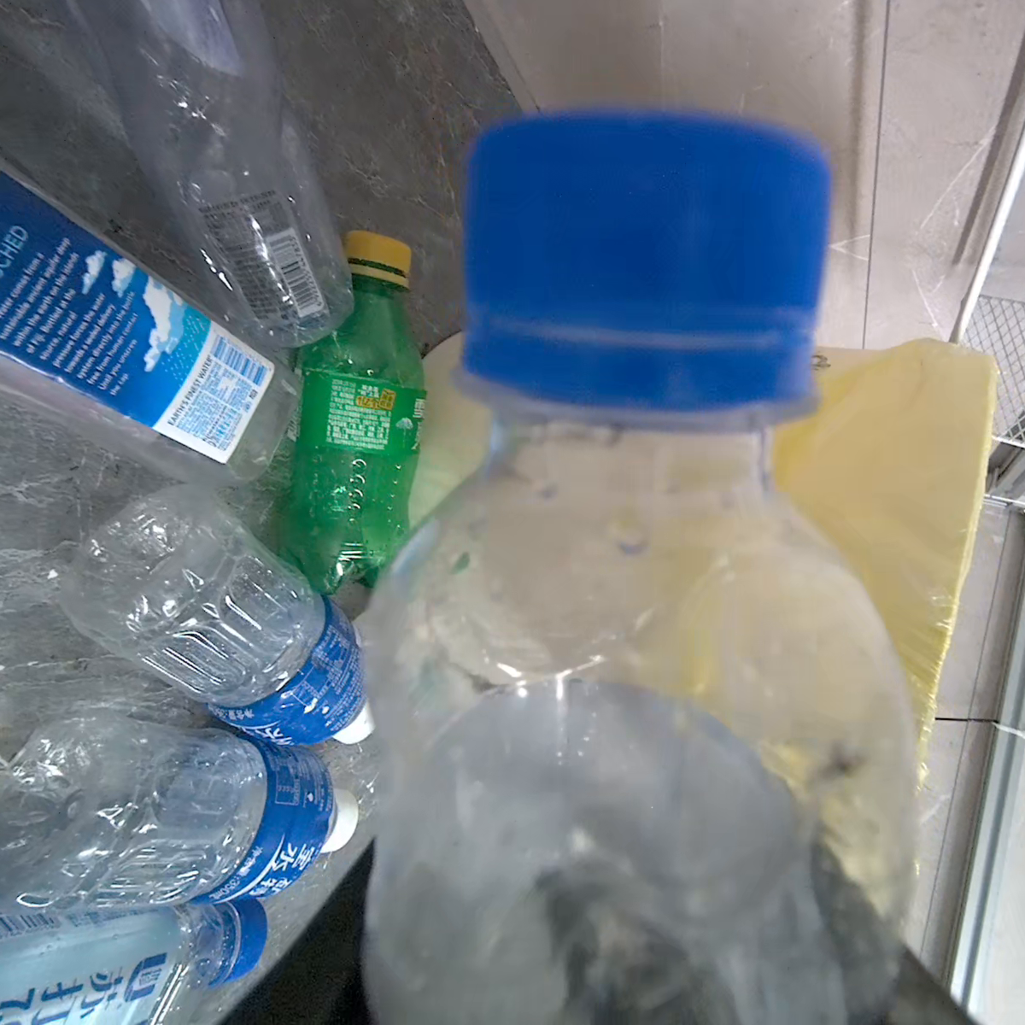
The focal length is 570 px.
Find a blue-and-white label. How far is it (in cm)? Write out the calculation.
Position in the image: (89, 327)
Opposite edges: (64, 385), (132, 262)
Span in pixels = √((132 − 64)² + (385 − 262)²) = 141 px
True span ≈ 4.0 cm
Distance = focal length × true span / span in pixels = 570 × 4.0 / 141 = 16.2 cm
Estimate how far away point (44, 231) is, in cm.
15.7
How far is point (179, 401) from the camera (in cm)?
19.6
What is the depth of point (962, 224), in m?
0.406
